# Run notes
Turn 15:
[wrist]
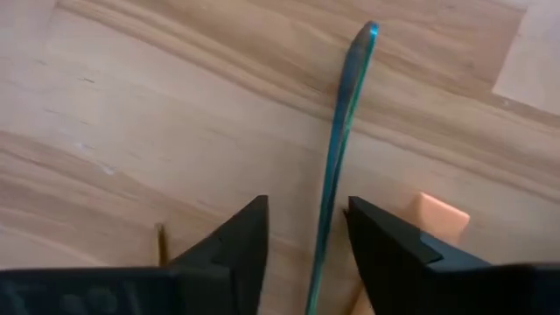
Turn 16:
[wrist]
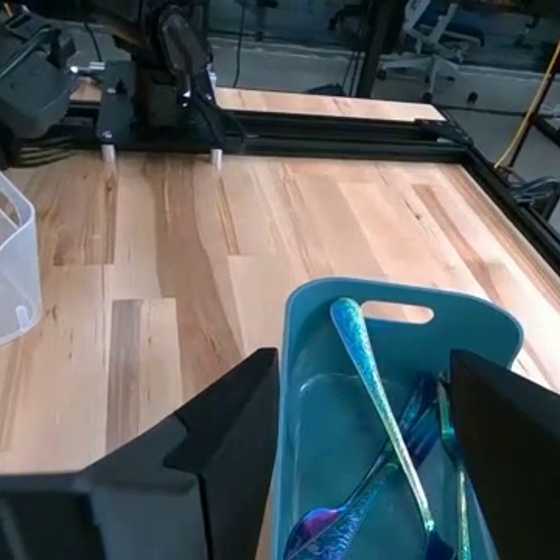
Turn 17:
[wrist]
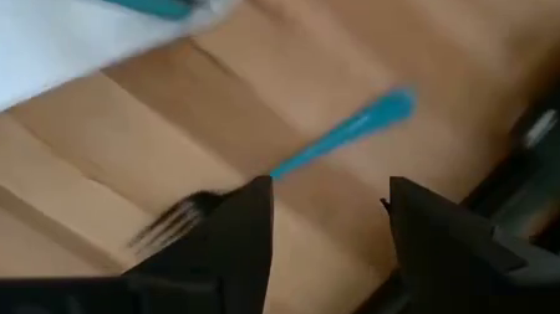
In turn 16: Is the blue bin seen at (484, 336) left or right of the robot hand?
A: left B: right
B: right
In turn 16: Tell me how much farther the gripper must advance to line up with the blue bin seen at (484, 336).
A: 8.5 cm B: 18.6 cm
B: 18.6 cm
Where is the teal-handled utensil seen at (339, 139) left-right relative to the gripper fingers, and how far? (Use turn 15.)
Right 1.0 cm.
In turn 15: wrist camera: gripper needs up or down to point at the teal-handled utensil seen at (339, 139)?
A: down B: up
B: up
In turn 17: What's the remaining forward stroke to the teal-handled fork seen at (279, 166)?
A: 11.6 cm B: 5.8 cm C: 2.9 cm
A: 11.6 cm
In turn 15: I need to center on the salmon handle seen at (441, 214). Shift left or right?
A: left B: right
B: right
